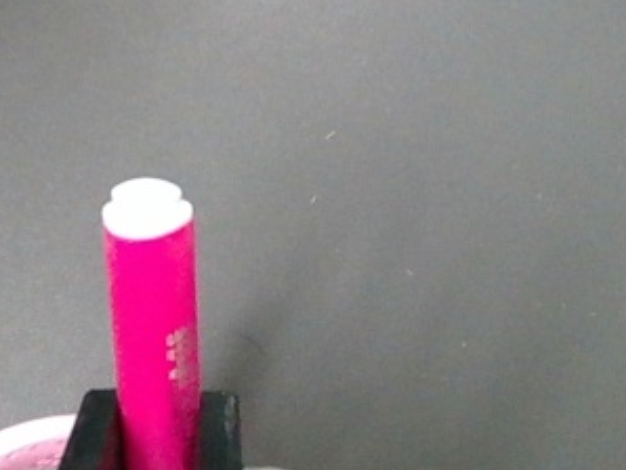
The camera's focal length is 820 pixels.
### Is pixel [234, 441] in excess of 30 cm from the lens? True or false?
false

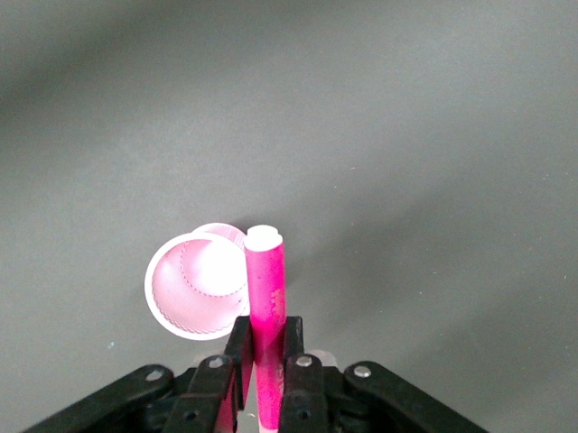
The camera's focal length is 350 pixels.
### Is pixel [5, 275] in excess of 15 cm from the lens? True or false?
true

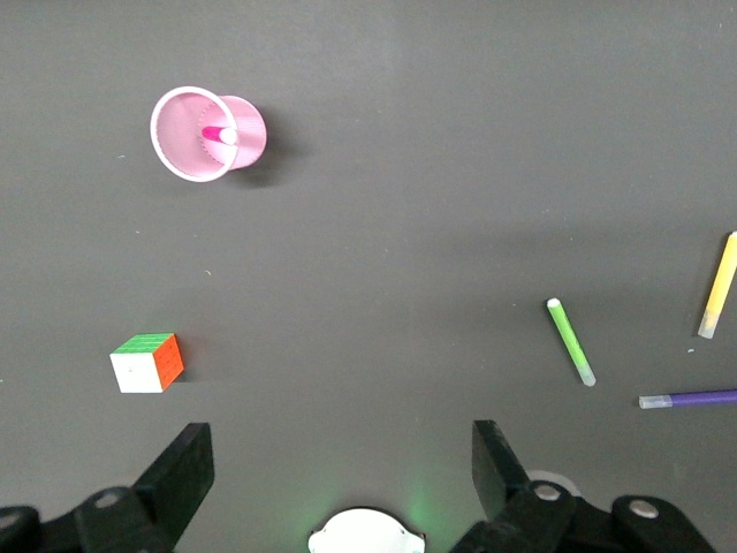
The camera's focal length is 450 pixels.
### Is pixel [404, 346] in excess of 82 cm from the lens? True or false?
false

